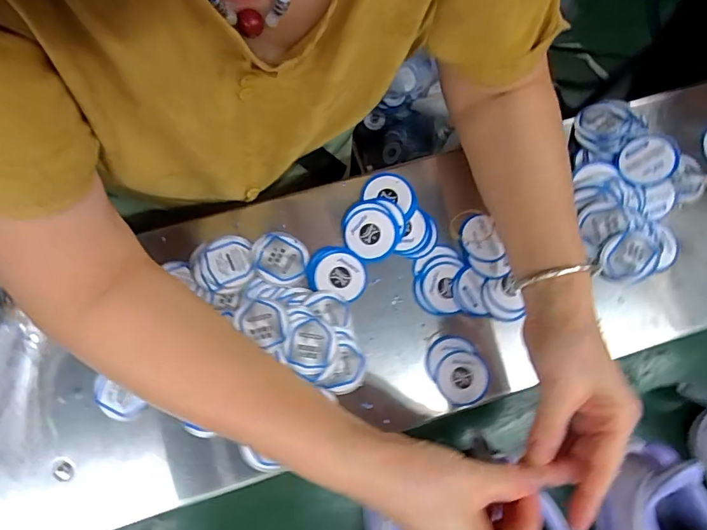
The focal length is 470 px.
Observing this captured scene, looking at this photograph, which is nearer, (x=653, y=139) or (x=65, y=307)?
(x=65, y=307)

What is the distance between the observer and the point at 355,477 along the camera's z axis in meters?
0.272

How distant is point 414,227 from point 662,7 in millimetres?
824

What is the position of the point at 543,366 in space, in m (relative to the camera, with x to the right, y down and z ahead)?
(0.130, 0.069, 0.321)

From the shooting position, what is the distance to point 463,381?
1.382ft

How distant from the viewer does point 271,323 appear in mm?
408

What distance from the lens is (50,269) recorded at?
26.3cm

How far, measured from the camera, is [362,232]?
43.3 centimetres

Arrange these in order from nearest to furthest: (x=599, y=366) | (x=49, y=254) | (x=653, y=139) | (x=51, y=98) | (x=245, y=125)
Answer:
(x=51, y=98) → (x=49, y=254) → (x=599, y=366) → (x=245, y=125) → (x=653, y=139)

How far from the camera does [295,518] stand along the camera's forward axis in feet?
1.396

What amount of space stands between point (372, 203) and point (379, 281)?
0.073m

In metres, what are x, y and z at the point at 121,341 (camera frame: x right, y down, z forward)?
(-0.140, 0.046, 0.284)

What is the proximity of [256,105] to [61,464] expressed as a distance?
1.101 ft

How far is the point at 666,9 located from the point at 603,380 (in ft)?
2.958

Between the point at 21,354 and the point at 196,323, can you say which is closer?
the point at 196,323

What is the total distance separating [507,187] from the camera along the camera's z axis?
37.6cm

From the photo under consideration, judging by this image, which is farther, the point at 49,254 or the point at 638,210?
the point at 638,210

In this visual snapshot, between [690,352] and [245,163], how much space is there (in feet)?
1.818

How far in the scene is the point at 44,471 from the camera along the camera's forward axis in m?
0.391

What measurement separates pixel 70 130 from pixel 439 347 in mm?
323

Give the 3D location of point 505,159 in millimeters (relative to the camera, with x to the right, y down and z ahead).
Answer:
(122, -85, 377)

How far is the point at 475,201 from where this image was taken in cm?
44.4

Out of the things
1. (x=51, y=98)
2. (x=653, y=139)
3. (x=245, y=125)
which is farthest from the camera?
(x=653, y=139)
